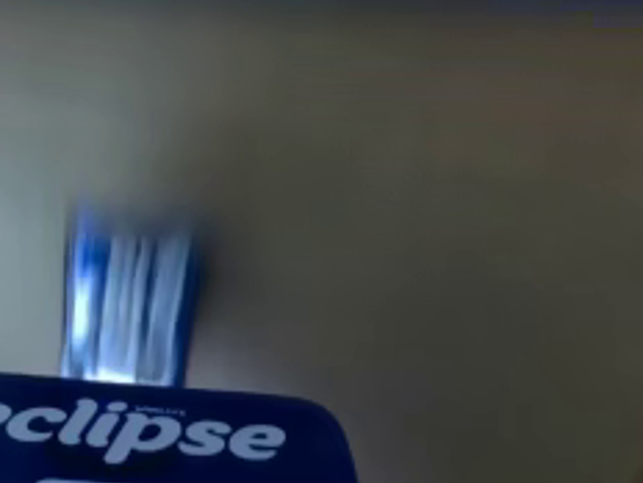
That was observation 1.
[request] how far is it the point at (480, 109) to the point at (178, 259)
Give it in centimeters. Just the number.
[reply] 10
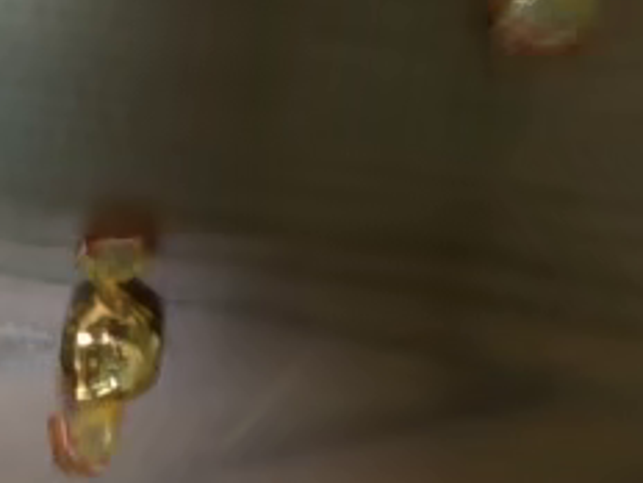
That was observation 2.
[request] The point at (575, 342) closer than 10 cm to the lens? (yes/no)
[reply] No.
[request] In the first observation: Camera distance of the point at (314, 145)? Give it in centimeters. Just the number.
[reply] 27
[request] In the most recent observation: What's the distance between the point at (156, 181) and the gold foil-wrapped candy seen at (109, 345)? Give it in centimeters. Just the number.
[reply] 4
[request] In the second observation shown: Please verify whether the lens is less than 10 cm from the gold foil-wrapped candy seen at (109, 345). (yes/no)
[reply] No.
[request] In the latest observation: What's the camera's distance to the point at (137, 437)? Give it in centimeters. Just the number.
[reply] 20
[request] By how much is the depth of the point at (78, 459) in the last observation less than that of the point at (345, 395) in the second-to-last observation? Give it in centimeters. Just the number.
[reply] 8
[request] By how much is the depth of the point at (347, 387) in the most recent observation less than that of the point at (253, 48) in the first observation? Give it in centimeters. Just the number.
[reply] 6
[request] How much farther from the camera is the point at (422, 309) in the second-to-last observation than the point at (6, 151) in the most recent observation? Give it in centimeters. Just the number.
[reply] 10
